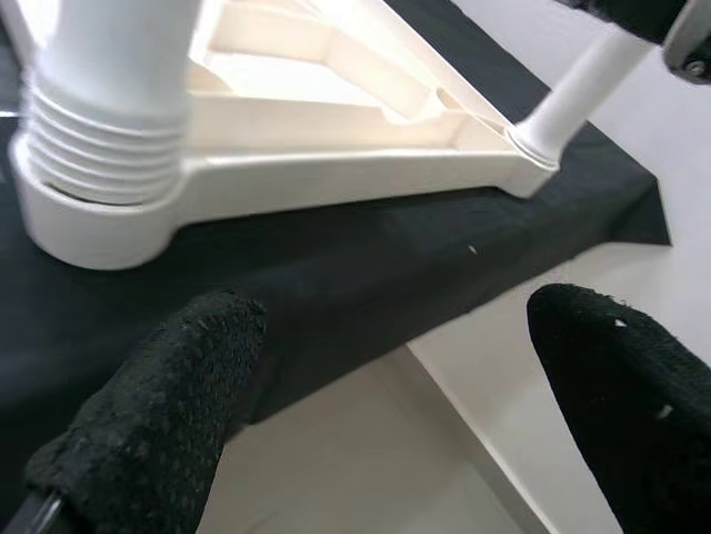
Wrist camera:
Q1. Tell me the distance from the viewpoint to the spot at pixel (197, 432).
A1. The spot at pixel (197, 432) sits about 6.8 cm away.

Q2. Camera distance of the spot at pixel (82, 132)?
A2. Somewhere near 13.7 cm.

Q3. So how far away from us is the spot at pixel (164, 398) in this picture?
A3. About 6.2 cm.

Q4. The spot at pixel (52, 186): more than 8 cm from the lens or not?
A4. yes

